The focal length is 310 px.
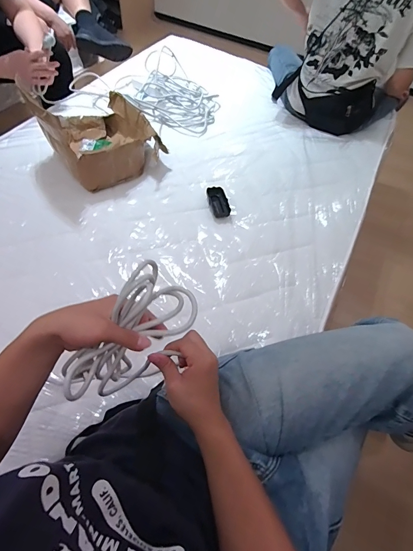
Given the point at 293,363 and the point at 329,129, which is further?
the point at 329,129

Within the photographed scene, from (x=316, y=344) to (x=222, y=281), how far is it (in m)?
0.326

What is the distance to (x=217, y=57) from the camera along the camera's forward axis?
4.772 ft

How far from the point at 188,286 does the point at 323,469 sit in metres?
0.440

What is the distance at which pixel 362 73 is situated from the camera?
1070mm

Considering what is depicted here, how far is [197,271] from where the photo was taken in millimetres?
782

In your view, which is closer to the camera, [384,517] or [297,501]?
[297,501]

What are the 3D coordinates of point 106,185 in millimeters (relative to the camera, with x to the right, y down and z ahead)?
(-292, -264, 908)

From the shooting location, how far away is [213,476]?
15.92 inches

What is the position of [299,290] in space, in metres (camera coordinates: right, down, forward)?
(0.233, 0.036, 0.777)

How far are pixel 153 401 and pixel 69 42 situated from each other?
1845 millimetres

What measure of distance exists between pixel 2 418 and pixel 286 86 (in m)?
1.430

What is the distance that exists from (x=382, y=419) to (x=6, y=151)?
4.068ft

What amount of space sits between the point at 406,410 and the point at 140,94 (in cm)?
123.7

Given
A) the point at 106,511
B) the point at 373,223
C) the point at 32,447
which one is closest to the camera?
the point at 106,511

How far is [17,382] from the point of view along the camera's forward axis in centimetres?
37.2

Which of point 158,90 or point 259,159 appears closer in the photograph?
point 259,159

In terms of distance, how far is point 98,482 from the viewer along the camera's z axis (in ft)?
1.089

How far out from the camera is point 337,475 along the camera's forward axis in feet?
1.557

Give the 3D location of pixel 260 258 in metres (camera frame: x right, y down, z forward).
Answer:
(0.143, -0.044, 0.817)

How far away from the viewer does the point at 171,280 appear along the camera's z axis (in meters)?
0.773

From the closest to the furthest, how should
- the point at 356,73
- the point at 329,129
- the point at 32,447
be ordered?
the point at 32,447 → the point at 356,73 → the point at 329,129

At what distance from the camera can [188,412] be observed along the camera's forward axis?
0.419 metres
